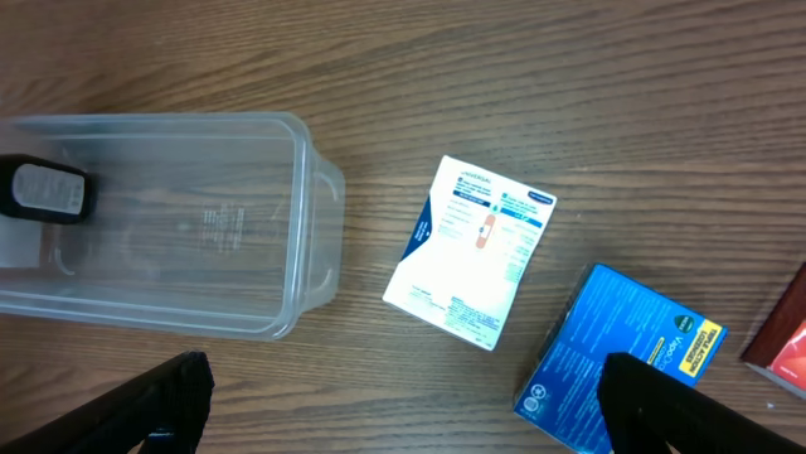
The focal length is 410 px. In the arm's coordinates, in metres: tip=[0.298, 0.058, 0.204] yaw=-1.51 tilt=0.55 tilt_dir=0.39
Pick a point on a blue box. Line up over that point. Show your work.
Blue box: at (622, 317)
Where the gripper would land: (453, 301)
Error right in the image ≈ 0.106 m
Error up in the image ≈ -0.007 m
Image right, in the arm's axes = (cos(yaw), sin(yaw)) = (cos(-1.51), sin(-1.51)) = (0.061, -0.998)
Image up, in the arm's axes = (-sin(yaw), cos(yaw)) = (0.998, 0.061)
Move = error right * image right + error up * image up = 0.106 * (0.061, -0.998) + (-0.007) * (0.998, 0.061) = (-0.001, -0.106) m
New position = tip + move = (0.298, 0.058) + (-0.001, -0.106) = (0.297, -0.048) m
Distance to move = sqrt((-0.001)^2 + (-0.106)^2) = 0.106 m
Lined up already (within 0.02 m)? 0.106 >= 0.02, so no
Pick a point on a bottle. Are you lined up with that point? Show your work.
Bottle: at (45, 188)
Where the gripper would land: (453, 301)
Error right in the image ≈ -0.341 m
Error up in the image ≈ 0.086 m
Image right, in the arm's axes = (cos(yaw), sin(yaw)) = (cos(-1.51), sin(-1.51)) = (0.061, -0.998)
Image up, in the arm's axes = (-sin(yaw), cos(yaw)) = (0.998, 0.061)
Move = error right * image right + error up * image up = -0.341 * (0.061, -0.998) + 0.086 * (0.998, 0.061) = (0.065, 0.346) m
New position = tip + move = (0.298, 0.058) + (0.065, 0.346) = (0.363, 0.404) m
Distance to move = sqrt(0.065^2 + 0.346^2) = 0.352 m
Lined up (within 0.02 m)? 0.352 >= 0.02, so no
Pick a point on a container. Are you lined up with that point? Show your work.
Container: at (203, 252)
Where the gripper would land: (453, 301)
Error right in the image ≈ -0.218 m
Error up in the image ≈ 0.032 m
Image right, in the arm's axes = (cos(yaw), sin(yaw)) = (cos(-1.51), sin(-1.51)) = (0.061, -0.998)
Image up, in the arm's axes = (-sin(yaw), cos(yaw)) = (0.998, 0.061)
Move = error right * image right + error up * image up = -0.218 * (0.061, -0.998) + 0.032 * (0.998, 0.061) = (0.019, 0.220) m
New position = tip + move = (0.298, 0.058) + (0.019, 0.220) = (0.317, 0.278) m
Distance to move = sqrt(0.019^2 + 0.220^2) = 0.221 m
Lined up (within 0.02 m)? 0.221 >= 0.02, so no
